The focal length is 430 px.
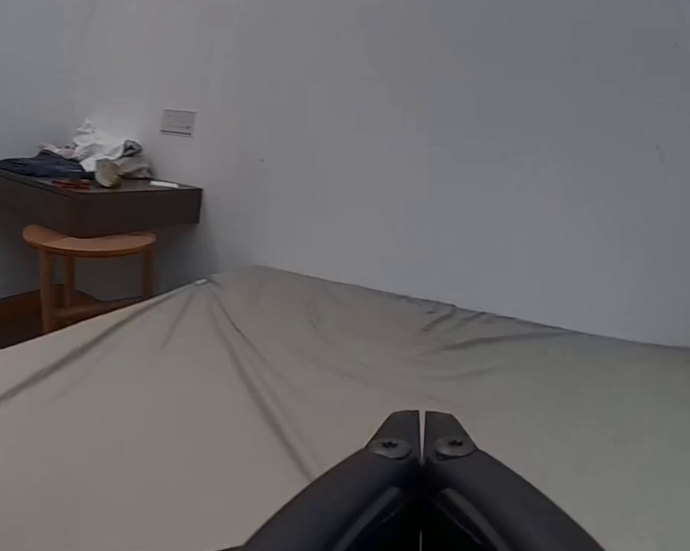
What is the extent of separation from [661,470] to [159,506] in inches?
30.46

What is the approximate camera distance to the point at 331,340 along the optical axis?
1039 mm

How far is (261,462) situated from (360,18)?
4.534ft

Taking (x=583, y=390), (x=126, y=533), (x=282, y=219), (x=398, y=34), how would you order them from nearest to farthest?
(x=126, y=533) → (x=583, y=390) → (x=398, y=34) → (x=282, y=219)

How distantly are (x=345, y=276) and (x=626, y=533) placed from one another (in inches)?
46.87

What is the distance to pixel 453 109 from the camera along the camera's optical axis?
128.4 centimetres

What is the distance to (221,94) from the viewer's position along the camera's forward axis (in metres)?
1.55

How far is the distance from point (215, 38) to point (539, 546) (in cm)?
184.8

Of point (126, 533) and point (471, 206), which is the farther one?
point (471, 206)

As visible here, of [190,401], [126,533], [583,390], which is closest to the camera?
[126,533]

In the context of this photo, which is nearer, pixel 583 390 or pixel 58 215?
pixel 583 390

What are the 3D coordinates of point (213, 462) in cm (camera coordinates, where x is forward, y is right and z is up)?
(57.0, -19.4, -26.6)

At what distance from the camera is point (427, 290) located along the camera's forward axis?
4.676 feet

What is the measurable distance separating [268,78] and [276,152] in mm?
283

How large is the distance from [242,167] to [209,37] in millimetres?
570

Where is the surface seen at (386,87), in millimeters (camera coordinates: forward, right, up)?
(1342, 125, 626)

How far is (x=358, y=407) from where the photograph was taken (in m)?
0.76

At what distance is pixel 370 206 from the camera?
1436 mm

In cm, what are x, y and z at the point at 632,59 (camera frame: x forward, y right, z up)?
(104.6, 91.2, 69.5)

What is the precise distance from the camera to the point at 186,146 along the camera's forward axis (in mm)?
1639

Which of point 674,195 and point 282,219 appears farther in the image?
point 282,219

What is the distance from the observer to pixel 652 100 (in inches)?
41.40

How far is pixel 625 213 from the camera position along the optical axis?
115.9 centimetres
